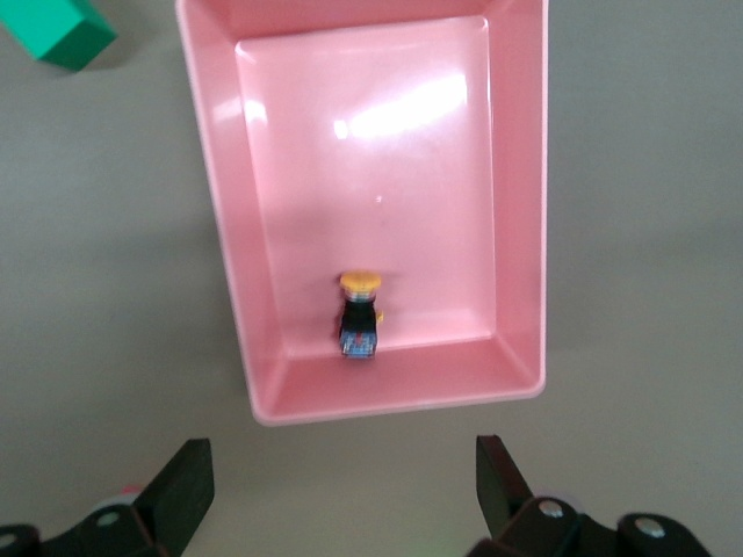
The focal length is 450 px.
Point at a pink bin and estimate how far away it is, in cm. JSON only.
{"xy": [373, 128], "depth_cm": 40.2}
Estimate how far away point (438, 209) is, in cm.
42.5
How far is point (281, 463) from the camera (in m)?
0.50
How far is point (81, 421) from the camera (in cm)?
47.0
